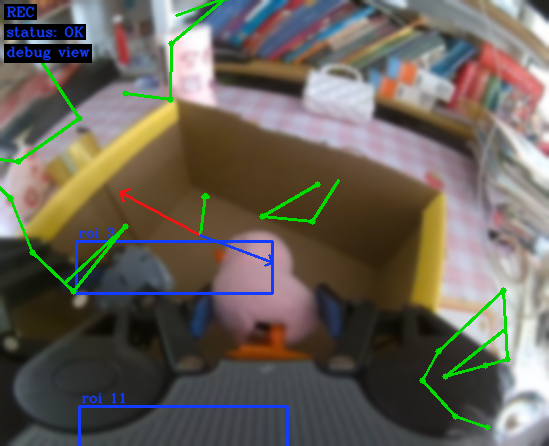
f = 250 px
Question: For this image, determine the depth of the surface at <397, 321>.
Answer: 80 millimetres

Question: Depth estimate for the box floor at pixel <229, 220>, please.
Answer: 274 millimetres

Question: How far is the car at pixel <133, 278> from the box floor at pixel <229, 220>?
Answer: 153 millimetres

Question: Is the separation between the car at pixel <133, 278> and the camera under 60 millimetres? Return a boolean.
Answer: false

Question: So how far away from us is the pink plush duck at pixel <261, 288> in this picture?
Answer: 115 millimetres

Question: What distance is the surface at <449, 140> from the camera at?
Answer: 425 millimetres

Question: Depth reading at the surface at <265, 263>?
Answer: 129 millimetres

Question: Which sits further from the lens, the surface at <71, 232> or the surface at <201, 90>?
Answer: the surface at <201, 90>

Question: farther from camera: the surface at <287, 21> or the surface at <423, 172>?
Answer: the surface at <287, 21>

